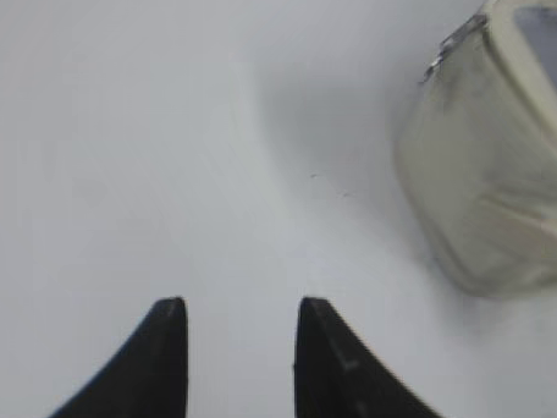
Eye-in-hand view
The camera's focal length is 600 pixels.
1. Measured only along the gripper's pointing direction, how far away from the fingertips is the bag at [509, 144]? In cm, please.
20.7
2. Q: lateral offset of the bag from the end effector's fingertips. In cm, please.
right 14.6
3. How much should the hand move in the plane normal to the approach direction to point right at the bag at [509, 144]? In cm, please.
right 14.6 / down 2.6
